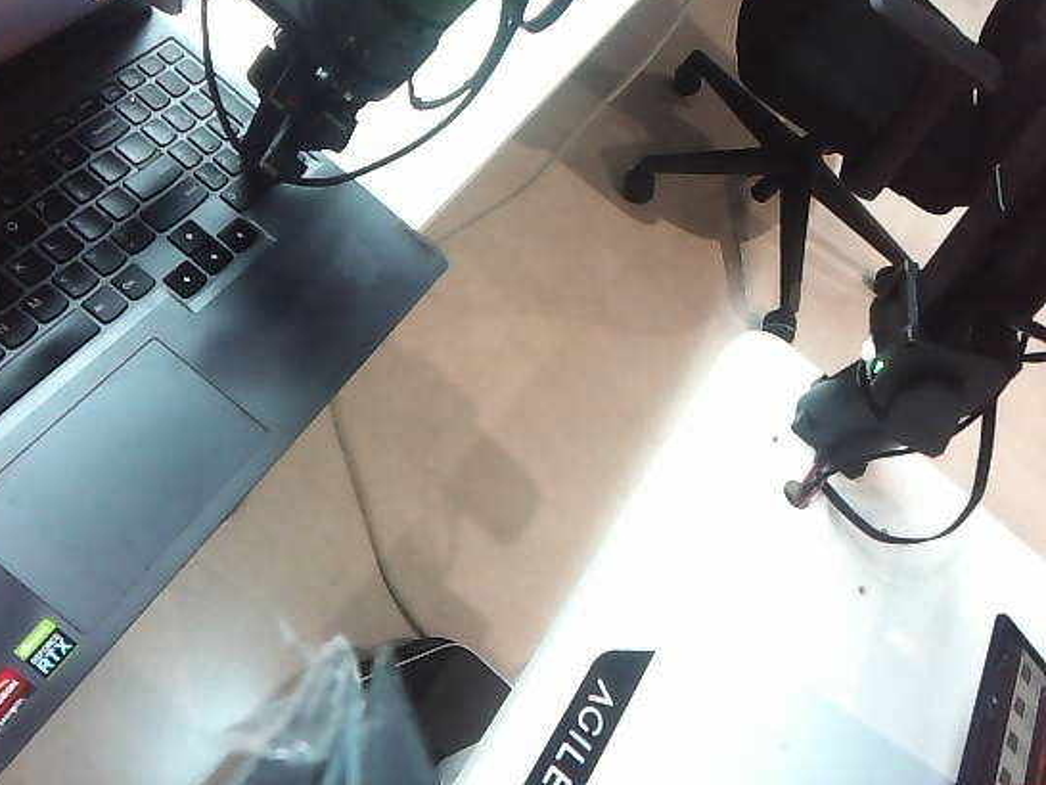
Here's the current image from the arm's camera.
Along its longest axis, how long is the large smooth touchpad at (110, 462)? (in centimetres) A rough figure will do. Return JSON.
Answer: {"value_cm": 12}
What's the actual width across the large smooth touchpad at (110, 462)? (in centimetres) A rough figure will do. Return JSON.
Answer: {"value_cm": 8}
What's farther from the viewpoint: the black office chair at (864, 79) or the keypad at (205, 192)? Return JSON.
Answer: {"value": "black office chair"}
